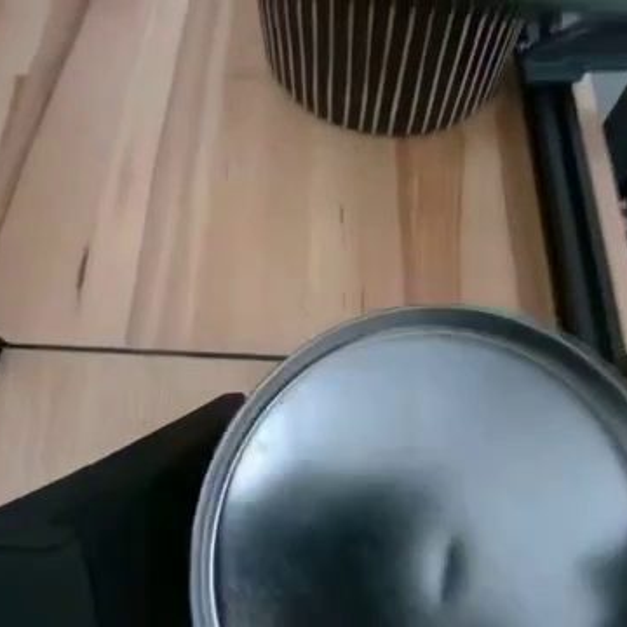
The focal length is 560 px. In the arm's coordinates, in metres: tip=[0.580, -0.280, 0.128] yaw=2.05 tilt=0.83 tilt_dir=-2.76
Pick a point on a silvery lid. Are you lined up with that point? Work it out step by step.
Silvery lid: at (446, 471)
Going straight down, the gripper lands at: (449, 411)
Error right in the picture ~ -0.007 m
Error up in the picture ~ -0.017 m
Picture right, in the arm's axes = (cos(yaw), sin(yaw)) = (cos(2.05), sin(2.05)) = (-0.461, 0.887)
Picture up, in the arm's axes = (-sin(yaw), cos(yaw)) = (-0.887, -0.461)
Move = error right * picture right + error up * picture up = -0.007 * (-0.461, 0.887) + (-0.017) * (-0.887, -0.461) = (0.018, 0.002) m
Target = tip + move = (0.580, -0.280) + (0.018, 0.002) = (0.598, -0.278) m
Length of the move = sqrt(0.018**2 + 0.002**2) = 0.018 m
Lined up (within 0.02 m)? 0.018 < 0.02, so yes
